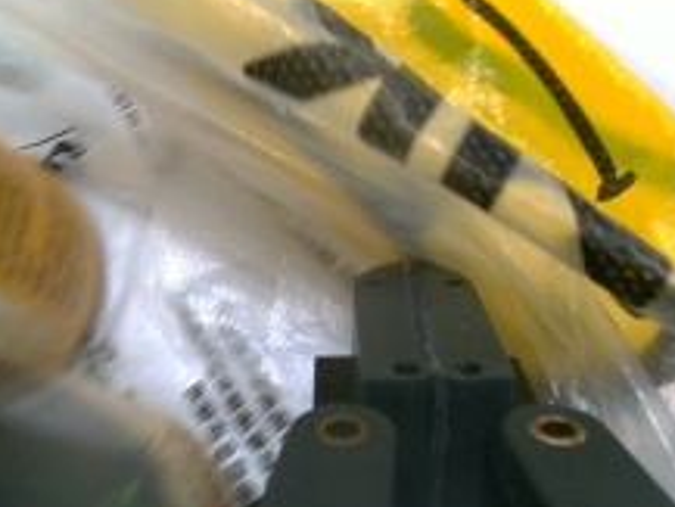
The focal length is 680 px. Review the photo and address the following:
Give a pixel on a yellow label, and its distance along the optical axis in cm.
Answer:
(530, 79), 14.5 cm

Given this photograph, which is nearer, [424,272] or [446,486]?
[446,486]

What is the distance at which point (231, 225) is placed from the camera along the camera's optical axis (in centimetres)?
15.1

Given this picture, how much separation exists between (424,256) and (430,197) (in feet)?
0.057

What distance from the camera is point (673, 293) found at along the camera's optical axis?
105 mm

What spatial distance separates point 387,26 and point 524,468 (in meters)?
0.108

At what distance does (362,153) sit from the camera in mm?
118

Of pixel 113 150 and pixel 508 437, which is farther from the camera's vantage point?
pixel 113 150

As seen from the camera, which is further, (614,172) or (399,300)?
(614,172)

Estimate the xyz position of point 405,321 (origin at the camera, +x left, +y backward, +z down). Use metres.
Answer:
(-0.010, -0.094, 0.010)

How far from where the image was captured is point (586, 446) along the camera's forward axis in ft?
0.221

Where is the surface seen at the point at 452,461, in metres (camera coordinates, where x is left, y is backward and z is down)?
(-0.014, -0.081, 0.025)

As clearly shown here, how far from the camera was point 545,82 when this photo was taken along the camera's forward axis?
0.145 m

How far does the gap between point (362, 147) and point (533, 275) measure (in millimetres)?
38

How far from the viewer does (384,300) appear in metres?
0.107

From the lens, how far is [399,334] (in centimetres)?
9.0

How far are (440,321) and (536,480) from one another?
0.110 feet

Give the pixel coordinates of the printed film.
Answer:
(203,293)

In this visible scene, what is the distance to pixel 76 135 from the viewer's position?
0.158 m
